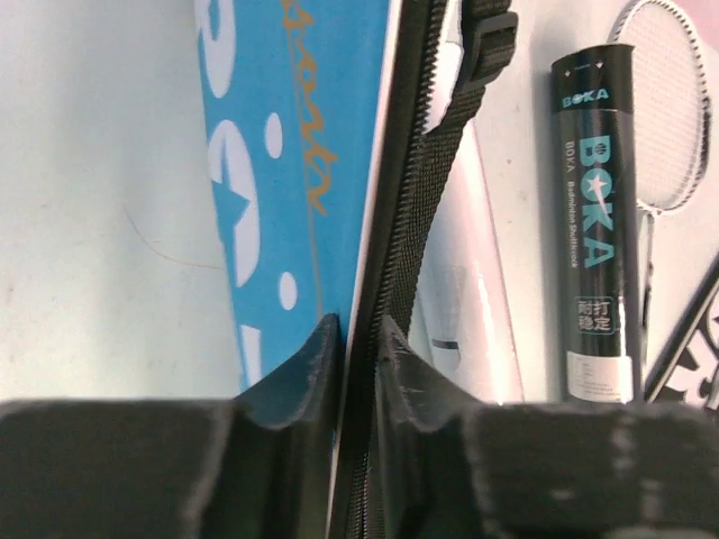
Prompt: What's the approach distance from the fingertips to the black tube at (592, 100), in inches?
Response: 10.7in

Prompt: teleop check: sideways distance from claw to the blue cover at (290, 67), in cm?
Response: 2.2cm to the left

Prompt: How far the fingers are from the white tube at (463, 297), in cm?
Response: 18.2cm

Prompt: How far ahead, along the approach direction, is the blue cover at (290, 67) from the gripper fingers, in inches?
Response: 2.6in

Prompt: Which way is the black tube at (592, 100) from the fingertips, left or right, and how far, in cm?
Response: 20.1cm to the right

